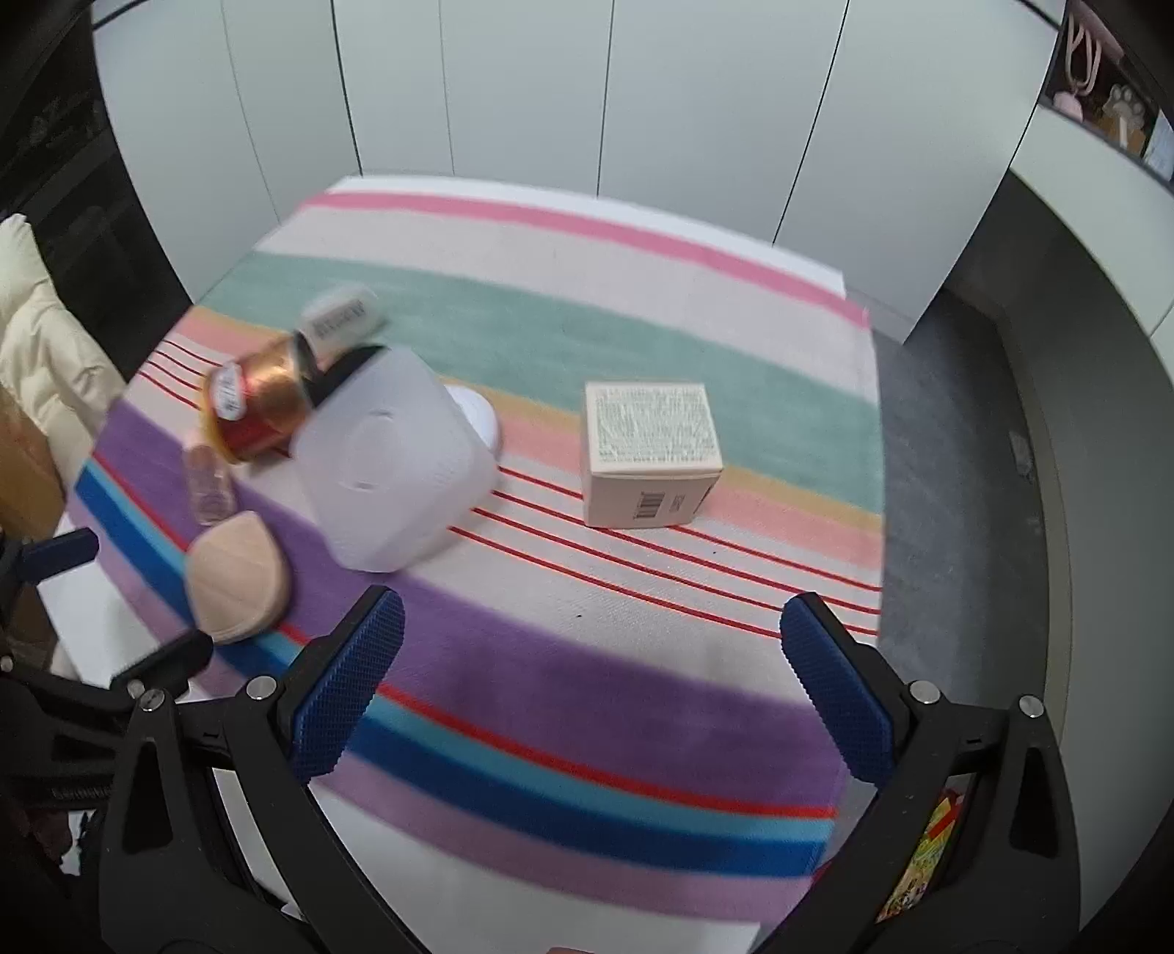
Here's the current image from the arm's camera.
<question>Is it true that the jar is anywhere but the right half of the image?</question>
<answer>yes</answer>
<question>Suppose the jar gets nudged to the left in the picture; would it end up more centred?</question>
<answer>no</answer>
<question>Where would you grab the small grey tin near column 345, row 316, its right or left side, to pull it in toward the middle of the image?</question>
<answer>right</answer>
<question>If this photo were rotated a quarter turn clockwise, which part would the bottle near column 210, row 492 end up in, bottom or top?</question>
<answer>top</answer>
